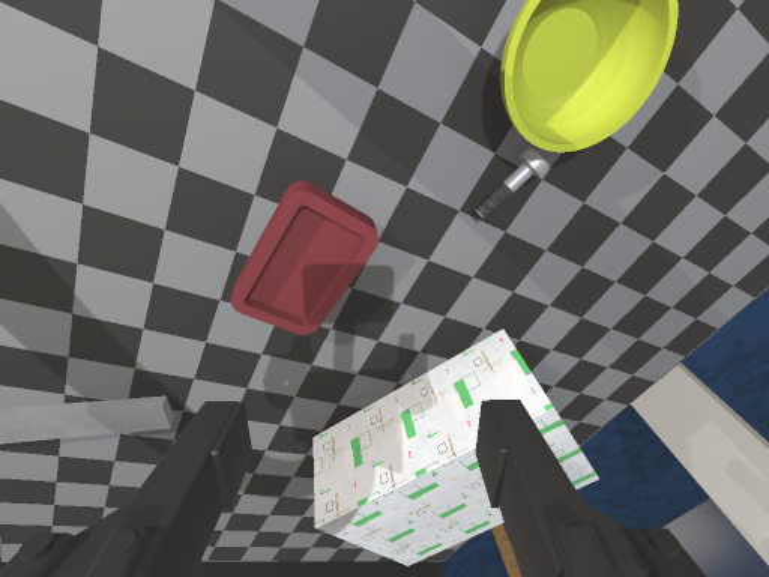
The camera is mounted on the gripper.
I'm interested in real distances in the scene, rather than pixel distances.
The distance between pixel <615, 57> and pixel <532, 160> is 2.6 inches.
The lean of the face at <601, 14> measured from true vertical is 52 deg.
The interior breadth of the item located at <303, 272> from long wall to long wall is 1.9 inches.
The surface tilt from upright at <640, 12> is 32 deg.
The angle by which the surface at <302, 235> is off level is 0 deg.
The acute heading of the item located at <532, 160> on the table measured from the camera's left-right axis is 46 deg.
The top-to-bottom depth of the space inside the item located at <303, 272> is 0.4 inches.
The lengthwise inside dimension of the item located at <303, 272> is 3.3 inches.
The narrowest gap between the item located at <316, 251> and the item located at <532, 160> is 2.7 inches.
